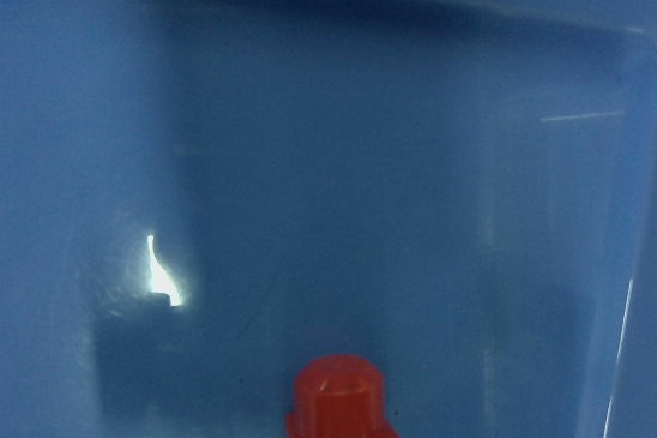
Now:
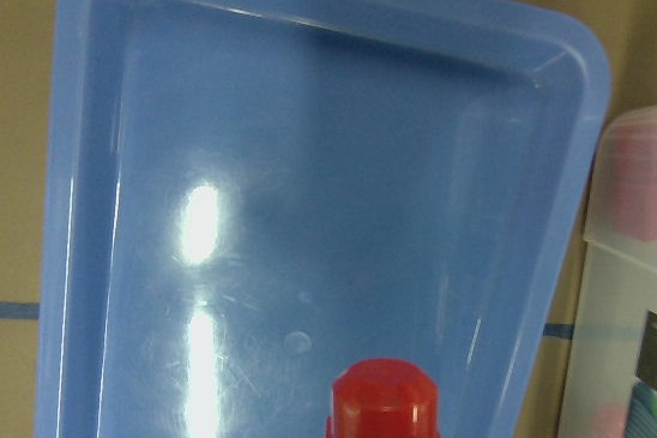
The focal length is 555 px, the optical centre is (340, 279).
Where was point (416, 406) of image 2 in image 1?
moved
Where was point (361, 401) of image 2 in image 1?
moved
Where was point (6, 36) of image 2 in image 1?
out of view
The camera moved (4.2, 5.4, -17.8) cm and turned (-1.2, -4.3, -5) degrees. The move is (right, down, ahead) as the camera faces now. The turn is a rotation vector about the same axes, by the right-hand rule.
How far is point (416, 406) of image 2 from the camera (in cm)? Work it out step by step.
Same point in image 1: it moved, so can't triangulate
Estimated depth: about 14.0 cm
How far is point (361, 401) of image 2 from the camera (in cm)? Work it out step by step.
Same point in image 1: it moved, so can't triangulate
Estimated depth: about 14.1 cm
